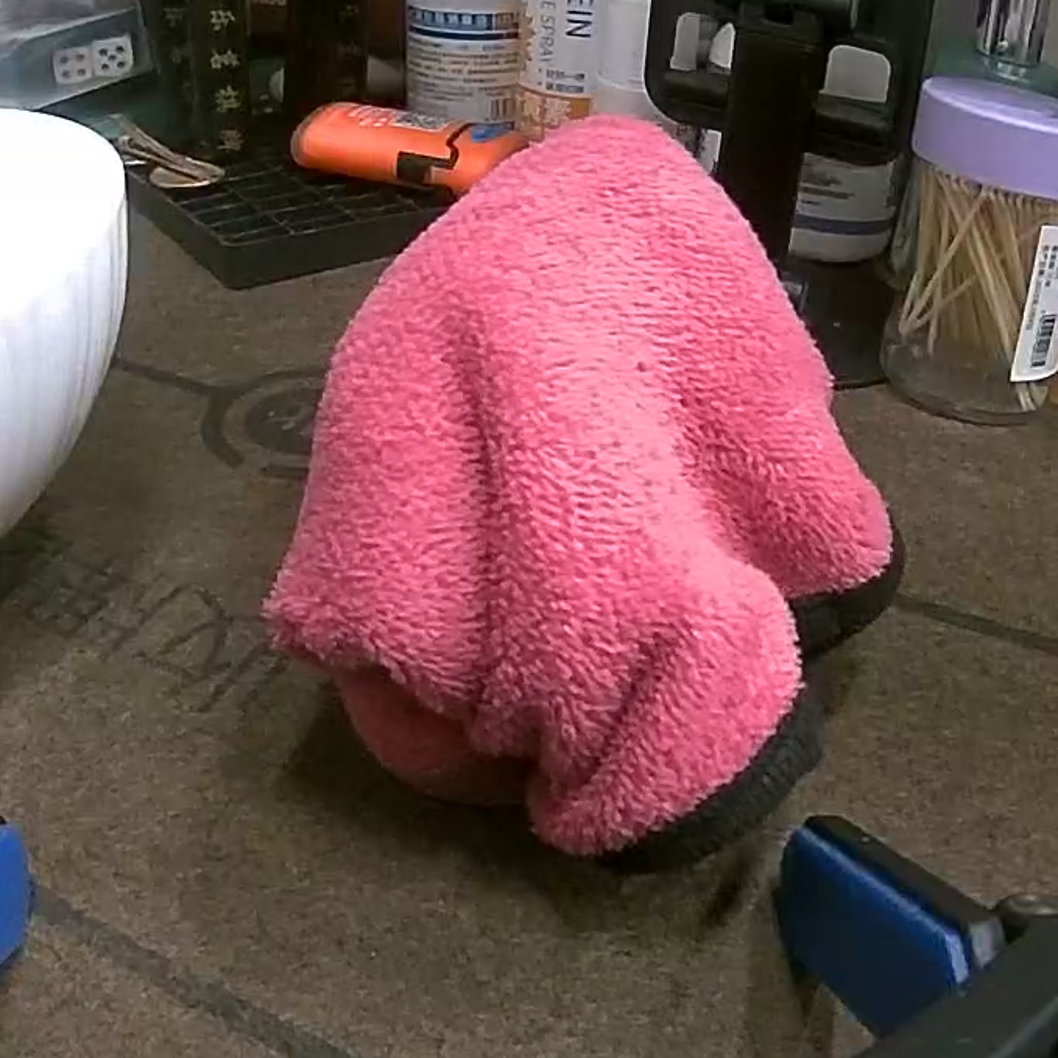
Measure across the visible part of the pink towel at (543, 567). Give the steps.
Real size ~ 7.7 cm
Endpoints: (354, 731), (811, 338)
Size in the image = sqrt((811 - 354)**2 + (731 - 338)**2) = 603 px
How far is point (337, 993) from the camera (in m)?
0.140
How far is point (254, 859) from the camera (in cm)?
15.7
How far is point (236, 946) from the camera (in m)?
0.145
